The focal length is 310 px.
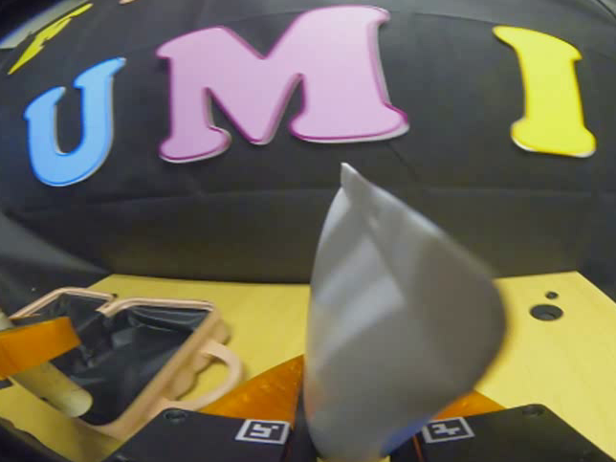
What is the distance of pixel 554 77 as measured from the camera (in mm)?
298

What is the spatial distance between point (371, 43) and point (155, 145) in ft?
1.246

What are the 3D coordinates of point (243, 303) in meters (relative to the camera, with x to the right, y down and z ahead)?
(-0.117, 0.144, 0.517)

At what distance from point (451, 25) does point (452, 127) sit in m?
0.186

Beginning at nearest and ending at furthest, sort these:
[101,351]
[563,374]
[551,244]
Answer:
[563,374] < [101,351] < [551,244]

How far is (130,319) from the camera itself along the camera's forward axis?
43.5cm

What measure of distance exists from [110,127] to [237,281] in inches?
16.89

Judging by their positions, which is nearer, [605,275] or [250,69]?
[250,69]

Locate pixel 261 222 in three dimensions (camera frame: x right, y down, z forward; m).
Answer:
(-0.076, -0.016, 0.490)

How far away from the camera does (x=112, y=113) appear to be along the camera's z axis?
0.437 meters

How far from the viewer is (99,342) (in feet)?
1.250

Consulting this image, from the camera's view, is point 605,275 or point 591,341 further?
point 605,275

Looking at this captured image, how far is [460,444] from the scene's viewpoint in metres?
0.054

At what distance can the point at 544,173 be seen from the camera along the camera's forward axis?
37.1cm

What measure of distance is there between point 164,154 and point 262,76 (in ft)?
0.699

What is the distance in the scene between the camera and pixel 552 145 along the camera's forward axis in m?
0.348

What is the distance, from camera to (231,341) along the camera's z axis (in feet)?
1.359
